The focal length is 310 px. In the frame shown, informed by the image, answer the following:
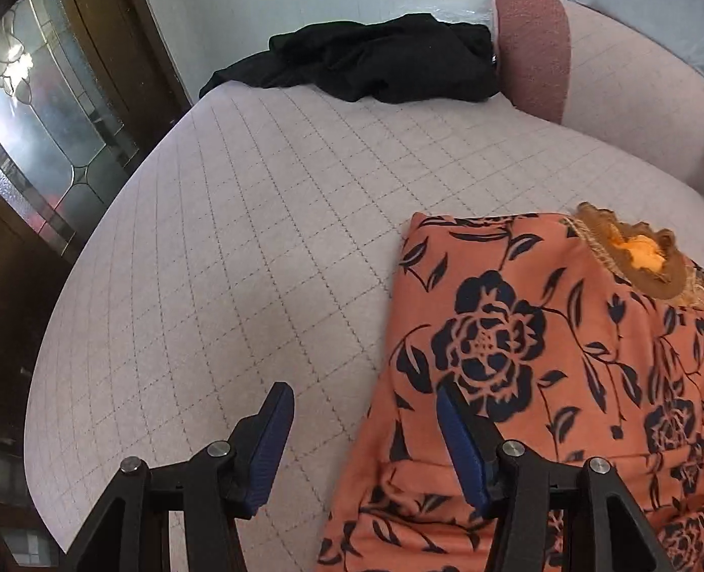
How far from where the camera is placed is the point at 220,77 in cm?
45.3

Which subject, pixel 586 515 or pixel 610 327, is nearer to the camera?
pixel 586 515

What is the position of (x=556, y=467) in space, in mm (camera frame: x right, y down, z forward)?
(56, 49, 61)

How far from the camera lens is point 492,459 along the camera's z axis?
6.6 cm

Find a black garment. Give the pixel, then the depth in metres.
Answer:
[385, 62], 0.312 metres

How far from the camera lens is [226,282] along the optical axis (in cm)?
23.6

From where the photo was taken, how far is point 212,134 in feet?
1.220

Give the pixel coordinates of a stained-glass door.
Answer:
[25,128]

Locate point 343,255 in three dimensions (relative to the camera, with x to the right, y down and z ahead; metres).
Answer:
(-0.007, -0.023, 0.235)

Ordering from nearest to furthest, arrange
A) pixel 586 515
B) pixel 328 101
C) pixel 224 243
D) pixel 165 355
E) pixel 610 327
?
pixel 586 515 < pixel 610 327 < pixel 165 355 < pixel 224 243 < pixel 328 101

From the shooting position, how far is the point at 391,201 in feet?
0.855

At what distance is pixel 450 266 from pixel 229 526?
6.90 inches

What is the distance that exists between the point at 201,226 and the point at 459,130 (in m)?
0.298

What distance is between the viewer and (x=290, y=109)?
36.4cm

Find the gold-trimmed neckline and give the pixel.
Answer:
(638, 260)

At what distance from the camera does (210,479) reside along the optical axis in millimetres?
59

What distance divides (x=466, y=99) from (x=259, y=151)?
0.279 metres

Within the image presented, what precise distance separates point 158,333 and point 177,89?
84.5 centimetres

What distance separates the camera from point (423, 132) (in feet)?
1.028

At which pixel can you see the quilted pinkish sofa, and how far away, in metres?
(243, 224), 0.267 metres

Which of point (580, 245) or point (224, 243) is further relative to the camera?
point (224, 243)
